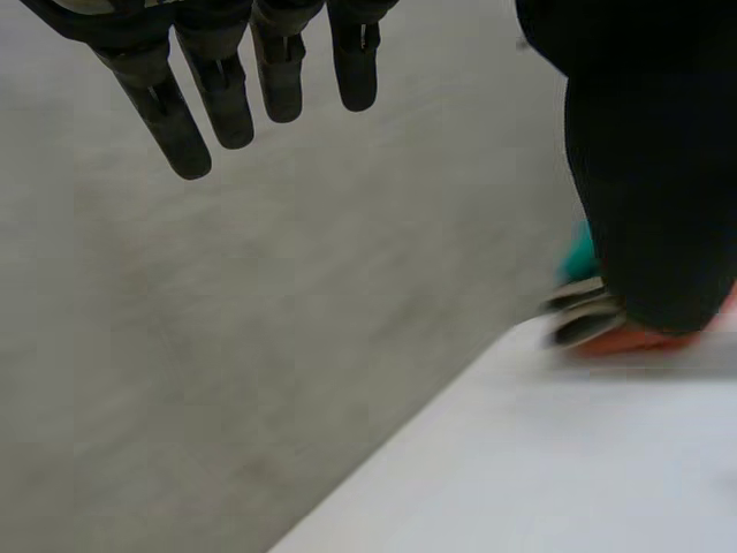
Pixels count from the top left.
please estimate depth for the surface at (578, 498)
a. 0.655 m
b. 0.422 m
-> b. 0.422 m
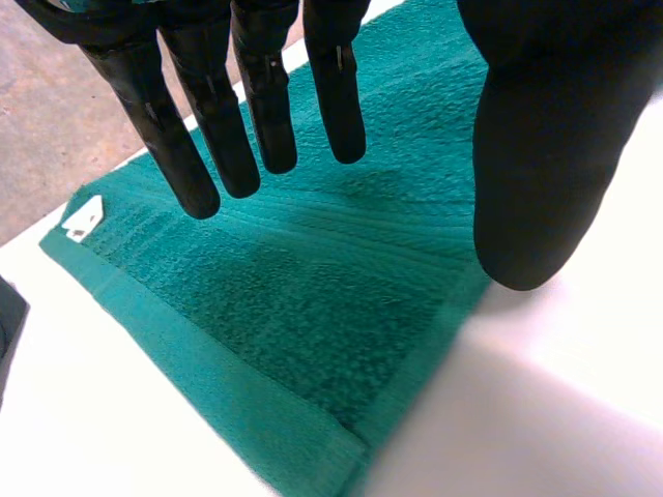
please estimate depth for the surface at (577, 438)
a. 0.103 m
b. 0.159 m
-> a. 0.103 m
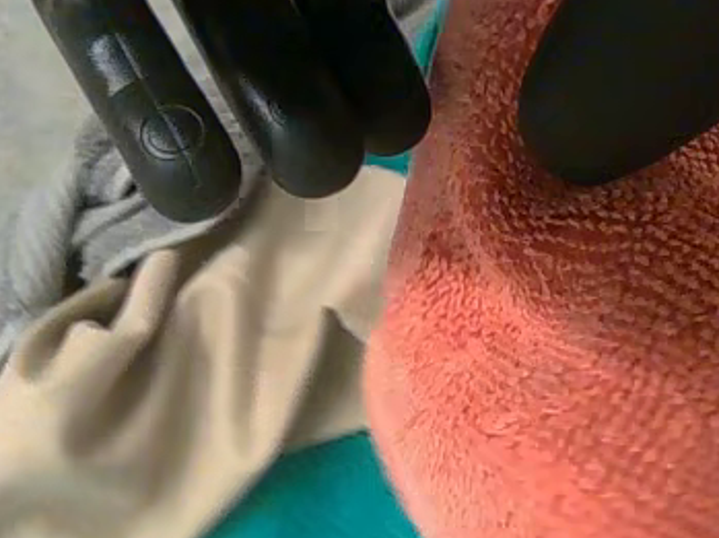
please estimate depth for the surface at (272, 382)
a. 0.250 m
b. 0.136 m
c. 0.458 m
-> a. 0.250 m
